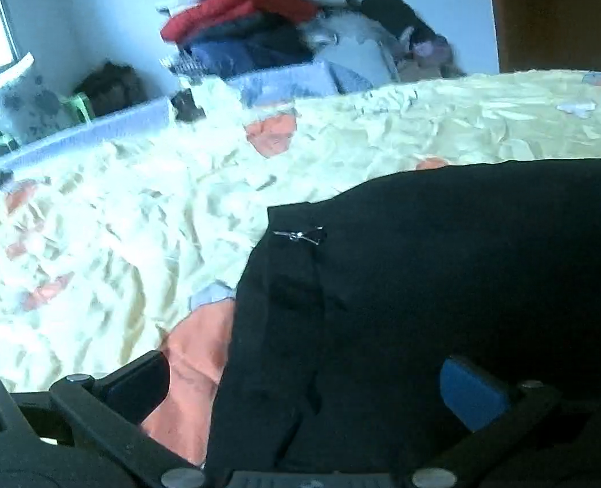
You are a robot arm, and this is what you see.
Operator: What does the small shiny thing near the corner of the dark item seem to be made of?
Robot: It looks like it's made of metal.
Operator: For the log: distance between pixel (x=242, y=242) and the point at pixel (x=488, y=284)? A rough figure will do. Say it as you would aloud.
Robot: twenty-two centimetres
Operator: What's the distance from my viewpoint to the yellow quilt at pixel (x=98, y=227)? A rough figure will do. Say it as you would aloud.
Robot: forty-eight centimetres
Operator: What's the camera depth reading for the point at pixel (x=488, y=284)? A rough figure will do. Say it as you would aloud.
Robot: twenty-three centimetres
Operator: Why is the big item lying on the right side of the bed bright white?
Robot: It isn't white; the big item on the right is black.
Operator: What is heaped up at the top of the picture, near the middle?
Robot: A pile of clothes
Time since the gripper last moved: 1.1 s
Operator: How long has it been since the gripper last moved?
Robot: It has been 1.1 s since the gripper last moved.
